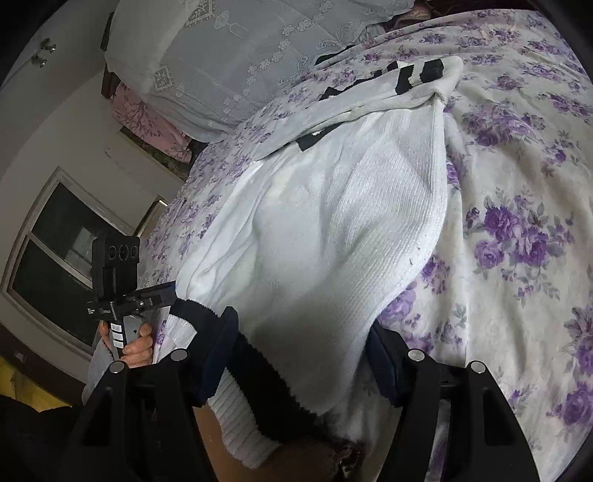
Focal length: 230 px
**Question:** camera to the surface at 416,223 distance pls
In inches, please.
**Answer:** I'd estimate 4.3 in.

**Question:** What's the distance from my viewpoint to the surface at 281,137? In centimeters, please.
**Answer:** I'd estimate 35.4 cm.

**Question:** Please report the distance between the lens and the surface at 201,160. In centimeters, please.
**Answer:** Looks like 107.2 cm.

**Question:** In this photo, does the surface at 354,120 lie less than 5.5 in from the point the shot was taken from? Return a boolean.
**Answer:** False

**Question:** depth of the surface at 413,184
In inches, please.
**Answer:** Its depth is about 5.0 in.

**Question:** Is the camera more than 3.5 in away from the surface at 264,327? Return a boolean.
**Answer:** True

